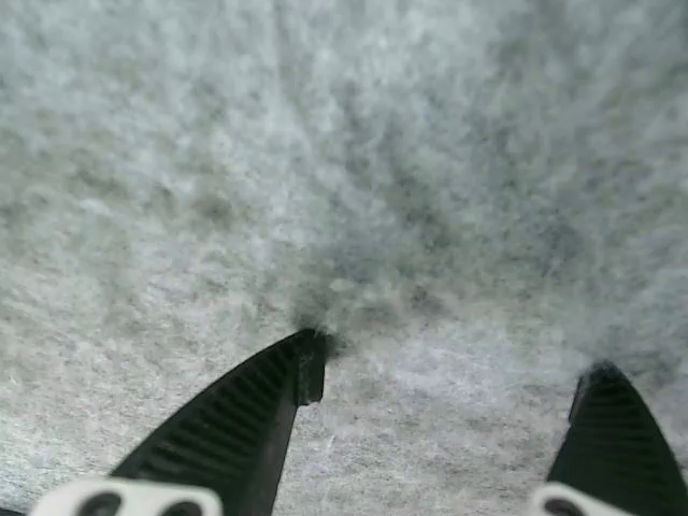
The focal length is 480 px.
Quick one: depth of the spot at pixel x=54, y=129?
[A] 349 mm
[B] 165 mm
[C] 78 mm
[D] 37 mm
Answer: C
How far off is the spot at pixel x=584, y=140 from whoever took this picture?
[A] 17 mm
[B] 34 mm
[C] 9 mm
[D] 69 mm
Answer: D
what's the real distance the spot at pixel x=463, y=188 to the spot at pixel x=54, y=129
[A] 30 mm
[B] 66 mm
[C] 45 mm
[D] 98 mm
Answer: B
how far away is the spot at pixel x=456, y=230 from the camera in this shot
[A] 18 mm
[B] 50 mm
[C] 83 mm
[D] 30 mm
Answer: C
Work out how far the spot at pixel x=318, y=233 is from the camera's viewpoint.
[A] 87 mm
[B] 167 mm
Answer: A
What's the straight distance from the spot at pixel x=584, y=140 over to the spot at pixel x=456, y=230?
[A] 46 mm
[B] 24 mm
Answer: B
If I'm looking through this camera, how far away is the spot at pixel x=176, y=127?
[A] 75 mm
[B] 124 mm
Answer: A
